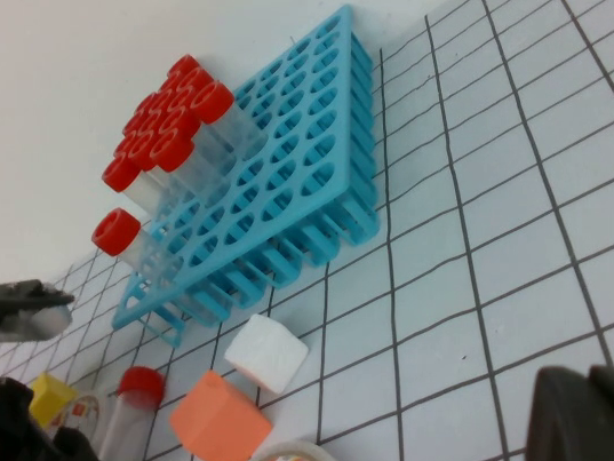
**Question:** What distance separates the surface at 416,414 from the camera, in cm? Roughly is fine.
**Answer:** 32 cm

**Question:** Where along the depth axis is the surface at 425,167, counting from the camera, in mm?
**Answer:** 450 mm

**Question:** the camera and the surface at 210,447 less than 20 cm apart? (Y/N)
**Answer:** N

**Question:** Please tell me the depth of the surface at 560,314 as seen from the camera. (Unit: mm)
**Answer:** 310 mm

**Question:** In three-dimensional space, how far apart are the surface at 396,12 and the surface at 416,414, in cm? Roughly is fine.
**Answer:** 40 cm

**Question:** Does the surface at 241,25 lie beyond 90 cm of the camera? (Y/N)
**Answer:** N

